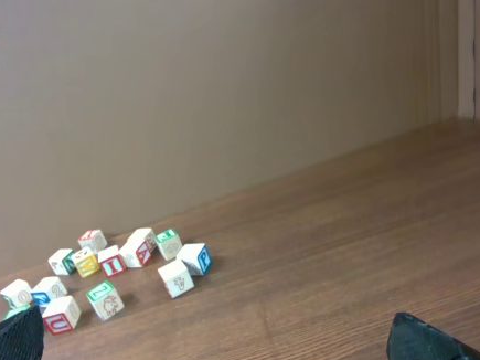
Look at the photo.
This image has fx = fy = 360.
Input: which way do i move the gripper sideways to get away from the baseball cube near (103,296)?
Output: right
Input: Hey, is the green-and-white cube near (169,243) off to the right of your fingertips? (Y/N)
Output: N.
Input: Would the fingertips undershoot the baseball cube near (103,296) if the gripper advanced 60 centimeters? (Y/N)
Output: N.
Input: Can you tell me whether moving the gripper 20 centimeters forward would bring its fingertips beyond the green-and-white cube near (169,243)? (Y/N)
Output: N.
